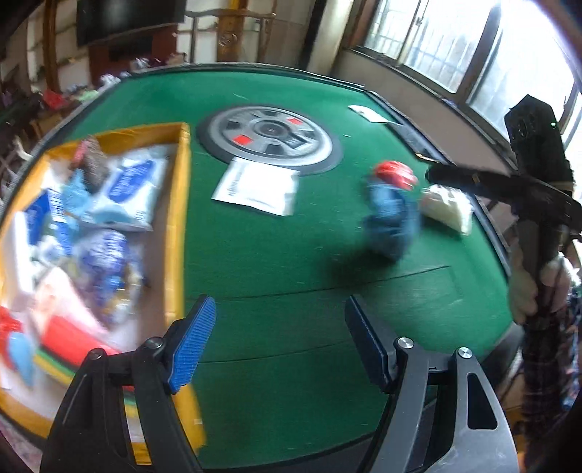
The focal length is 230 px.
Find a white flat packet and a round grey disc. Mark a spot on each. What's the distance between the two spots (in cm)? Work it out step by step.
White flat packet: at (257, 187), depth ≈ 23.1 cm
Round grey disc: at (268, 136), depth ≈ 30.0 cm
Offset across the image ≈ 9.4 cm
Depth offset = 30.0 − 23.1 = 6.9 cm
Total distance = √(offset across the image² + depth offset²) = √(9.4² + 6.9²) = 11.7 cm
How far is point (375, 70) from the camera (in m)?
1.253
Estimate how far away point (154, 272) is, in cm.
15.3
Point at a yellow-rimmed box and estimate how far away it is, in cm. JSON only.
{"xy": [178, 218], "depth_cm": 16.0}
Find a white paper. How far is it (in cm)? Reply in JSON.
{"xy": [365, 113], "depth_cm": 46.7}
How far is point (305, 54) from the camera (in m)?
1.491
